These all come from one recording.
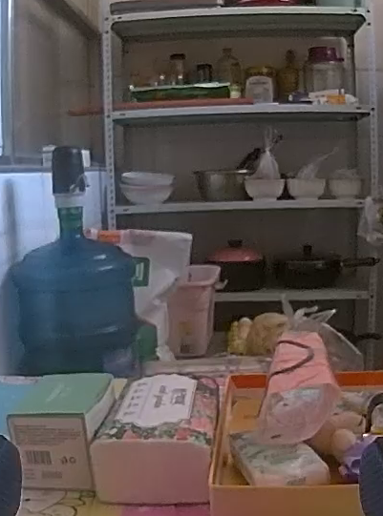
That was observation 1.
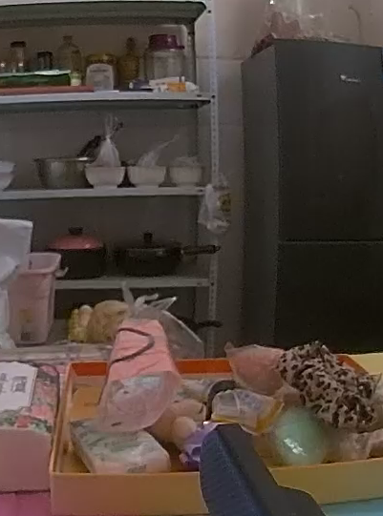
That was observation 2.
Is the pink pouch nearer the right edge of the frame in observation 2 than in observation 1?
no
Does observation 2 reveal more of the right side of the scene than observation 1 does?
yes
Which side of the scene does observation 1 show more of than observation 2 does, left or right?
left
